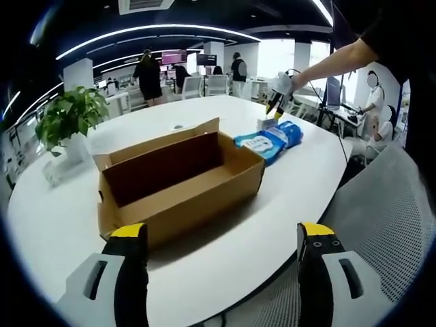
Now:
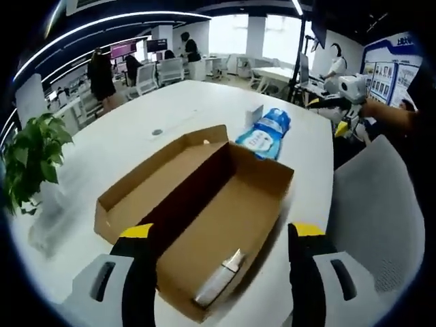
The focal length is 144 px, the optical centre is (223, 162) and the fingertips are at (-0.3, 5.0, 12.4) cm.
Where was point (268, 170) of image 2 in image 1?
[244, 159]
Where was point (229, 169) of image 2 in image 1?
[217, 158]
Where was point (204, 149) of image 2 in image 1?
[199, 135]
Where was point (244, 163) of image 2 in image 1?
[227, 151]
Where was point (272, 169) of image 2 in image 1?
[247, 158]
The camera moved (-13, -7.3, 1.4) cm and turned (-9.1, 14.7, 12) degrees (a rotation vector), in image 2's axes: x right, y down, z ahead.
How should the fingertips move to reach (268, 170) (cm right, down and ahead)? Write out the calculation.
Same point in image 1: (244, 159)
Lens distortion: small
Without the rotation = (244, 159) rotated by (9.1, -14.7, -12) degrees = (204, 135)
Shift in x = 204 - 268 = -64 px
Pixels from centre = 204 - 223 = -19 px
Depth = (focal length * move right - pixels from centre * move ahead) / shift = (144 * (-13) - (-19) * 1.4) / (-64) = (-1872 - (-26.6)) / (-64) = -1845.4 / (-64) = 28.8 cm
Right of the camera ≈ 9.2 cm
Down from the camera ≈ 1.8 cm
From the fingertips = (right, down, depth) - fingertips = (9.2, 1.8, 28.8) - (-0.3, 5.0, 12.4) = (9.5, -3.2, 16.4) cm
If I closed now, would that point be between the fingertips? no
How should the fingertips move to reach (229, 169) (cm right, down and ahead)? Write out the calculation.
Same point in image 1: (217, 158)
Lens distortion: small
Without the rotation = (217, 158) rotated by (9.1, -14.7, -12) degrees = (175, 140)
Shift in x = 175 - 229 = -54 px
Pixels from centre = 175 - 223 = -48 px
Depth = (focal length * move right - pixels from centre * move ahead) / shift = (144 * (-13) - (-48) * 1.4) / (-54) = (-1872 - (-67.2)) / (-54) = -1804.8 / (-54) = 33.4 cm
Right of the camera ≈ 1.4 cm
Down from the camera ≈ 1.8 cm
From the fingertips = (right, down, depth) - fingertips = (1.4, 1.8, 33.4) - (-0.3, 5.0, 12.4) = (1.7, -3.2, 21.0) cm
If I closed now, would that point be between the fingertips? no
